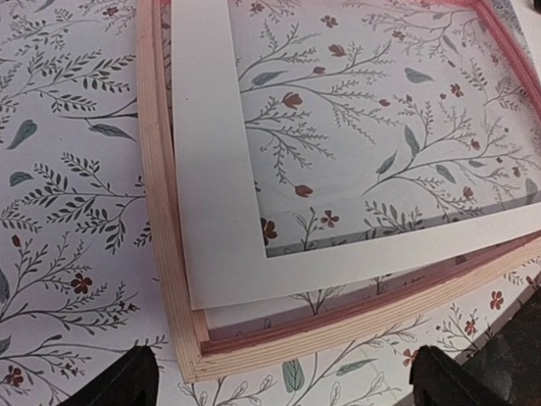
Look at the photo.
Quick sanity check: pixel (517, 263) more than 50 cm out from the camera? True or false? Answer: False.
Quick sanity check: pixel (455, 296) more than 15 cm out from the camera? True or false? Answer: True.
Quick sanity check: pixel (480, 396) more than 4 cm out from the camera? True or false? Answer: True.
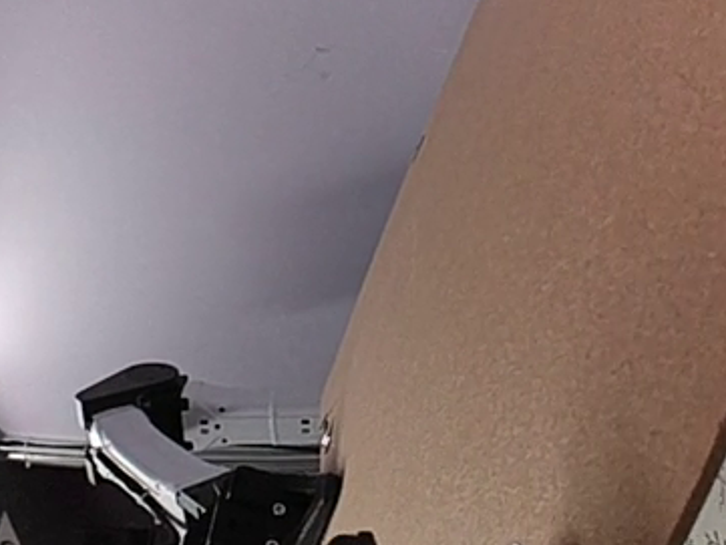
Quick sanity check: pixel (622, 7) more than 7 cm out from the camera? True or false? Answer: True.
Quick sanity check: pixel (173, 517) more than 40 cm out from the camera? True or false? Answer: True.
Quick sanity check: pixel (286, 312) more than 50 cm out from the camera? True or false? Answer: True.
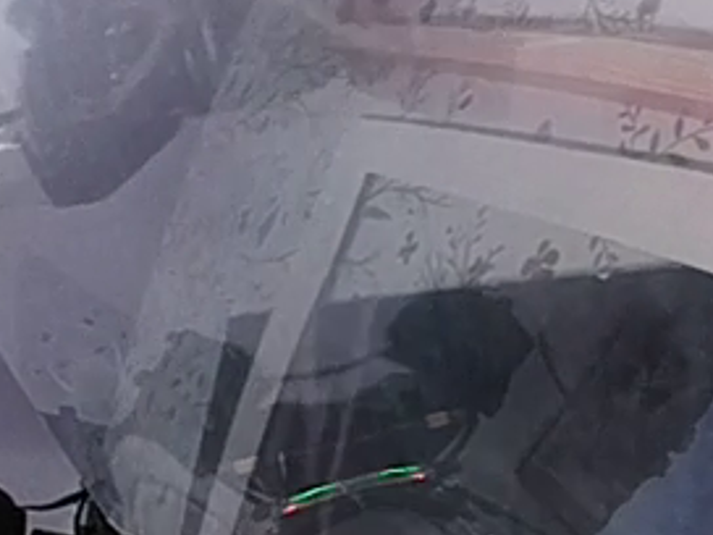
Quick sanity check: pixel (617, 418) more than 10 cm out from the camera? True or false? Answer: True.
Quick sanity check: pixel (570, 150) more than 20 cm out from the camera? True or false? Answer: True.
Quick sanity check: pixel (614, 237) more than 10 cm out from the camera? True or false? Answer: True.
